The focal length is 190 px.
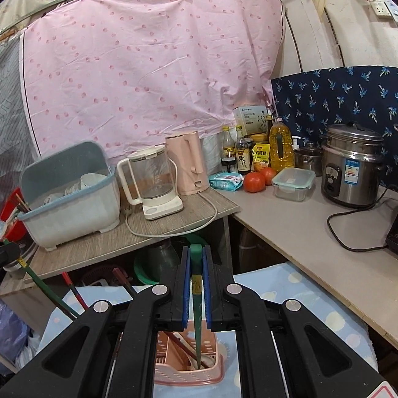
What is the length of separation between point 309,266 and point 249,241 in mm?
448

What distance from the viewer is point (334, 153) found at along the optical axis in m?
0.489

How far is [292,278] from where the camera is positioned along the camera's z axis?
1.258ft

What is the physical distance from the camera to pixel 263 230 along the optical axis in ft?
1.721

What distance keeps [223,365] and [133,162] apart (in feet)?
2.057

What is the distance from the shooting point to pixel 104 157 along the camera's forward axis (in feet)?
2.011

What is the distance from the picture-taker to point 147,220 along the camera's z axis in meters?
0.637

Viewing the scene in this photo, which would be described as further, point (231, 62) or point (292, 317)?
point (231, 62)

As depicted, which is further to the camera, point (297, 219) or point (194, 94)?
point (194, 94)

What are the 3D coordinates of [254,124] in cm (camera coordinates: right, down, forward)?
(31.4, -42.4, 99.3)

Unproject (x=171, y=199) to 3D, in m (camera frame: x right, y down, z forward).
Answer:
(-0.100, 0.000, 0.683)

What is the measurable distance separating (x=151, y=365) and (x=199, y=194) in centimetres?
70.9

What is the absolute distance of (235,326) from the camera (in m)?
0.063

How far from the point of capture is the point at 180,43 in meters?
0.698

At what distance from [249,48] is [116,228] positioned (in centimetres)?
107.8

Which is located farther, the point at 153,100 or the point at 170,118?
the point at 170,118

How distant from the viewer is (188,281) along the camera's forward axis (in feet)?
0.281

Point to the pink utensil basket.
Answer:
(186,371)
